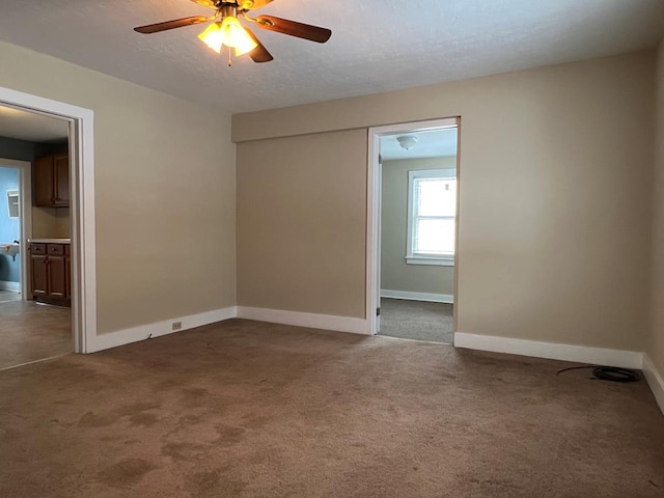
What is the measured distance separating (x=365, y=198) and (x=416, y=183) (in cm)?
289

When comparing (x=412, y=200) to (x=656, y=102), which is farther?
(x=412, y=200)

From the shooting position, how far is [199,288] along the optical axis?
16.2 feet

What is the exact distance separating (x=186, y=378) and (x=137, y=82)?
2.75 meters

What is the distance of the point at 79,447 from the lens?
2.15 metres

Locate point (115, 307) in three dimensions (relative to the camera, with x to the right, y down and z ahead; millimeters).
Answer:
(-1985, 538, 4043)

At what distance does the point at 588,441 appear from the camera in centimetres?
227

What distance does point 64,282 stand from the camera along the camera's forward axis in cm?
612

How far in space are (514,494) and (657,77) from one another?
310 centimetres

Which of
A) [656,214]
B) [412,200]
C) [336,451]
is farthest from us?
[412,200]

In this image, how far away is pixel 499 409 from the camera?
105 inches

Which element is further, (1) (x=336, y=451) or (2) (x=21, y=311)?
(2) (x=21, y=311)

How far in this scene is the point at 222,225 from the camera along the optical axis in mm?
5230

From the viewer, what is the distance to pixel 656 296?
10.1 feet

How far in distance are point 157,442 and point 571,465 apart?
6.53 feet

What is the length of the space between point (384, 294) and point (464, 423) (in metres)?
5.07

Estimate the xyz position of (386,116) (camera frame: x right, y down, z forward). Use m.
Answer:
(0.54, -1.31, 4.36)

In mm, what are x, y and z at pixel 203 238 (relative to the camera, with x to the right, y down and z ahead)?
(-1451, -123, 4988)

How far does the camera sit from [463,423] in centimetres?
246

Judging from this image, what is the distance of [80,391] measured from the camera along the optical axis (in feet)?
9.53

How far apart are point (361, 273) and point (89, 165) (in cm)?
272

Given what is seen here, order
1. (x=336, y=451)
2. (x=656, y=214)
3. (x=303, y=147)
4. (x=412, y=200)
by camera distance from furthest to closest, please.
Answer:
1. (x=412, y=200)
2. (x=303, y=147)
3. (x=656, y=214)
4. (x=336, y=451)

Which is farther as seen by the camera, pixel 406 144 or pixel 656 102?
pixel 406 144
